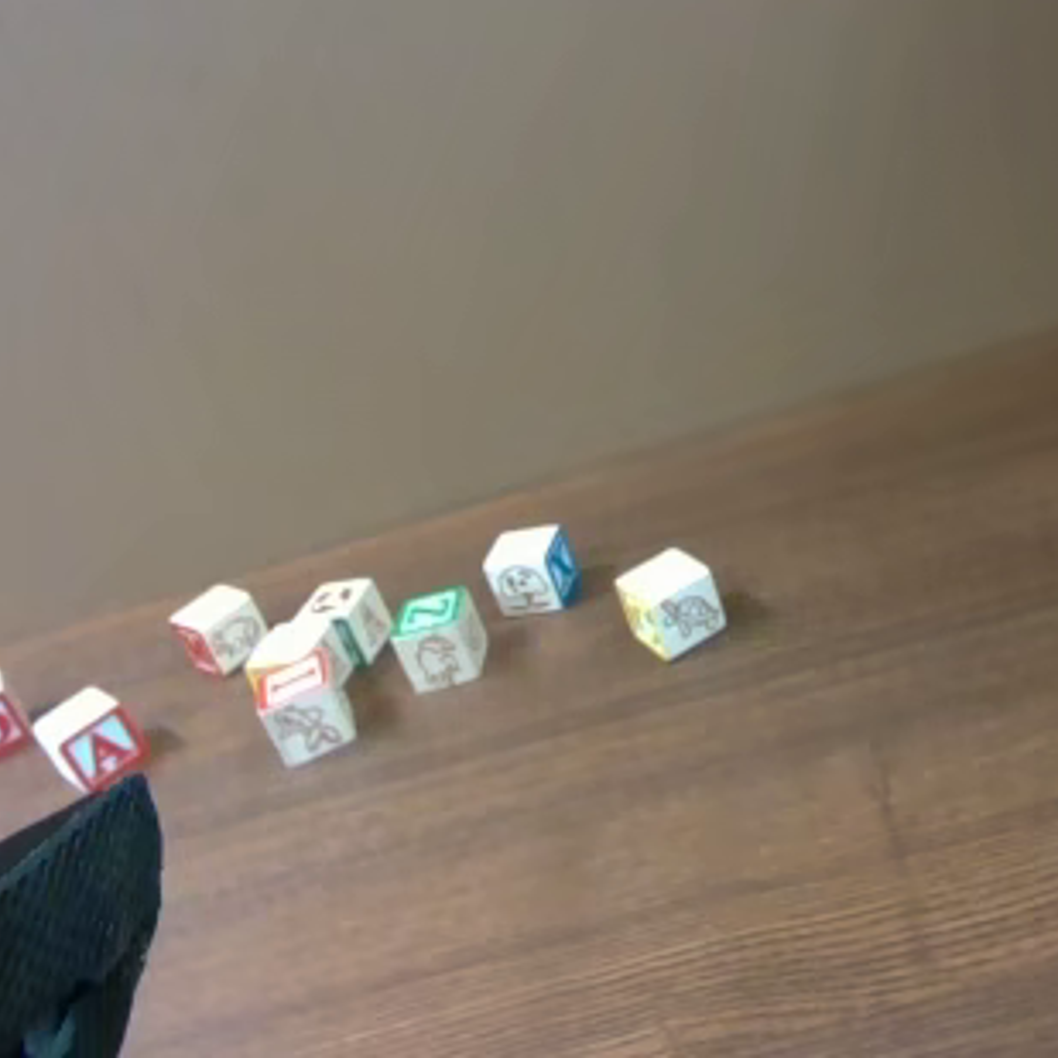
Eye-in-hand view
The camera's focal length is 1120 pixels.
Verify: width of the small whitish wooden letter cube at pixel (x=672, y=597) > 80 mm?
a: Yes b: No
b
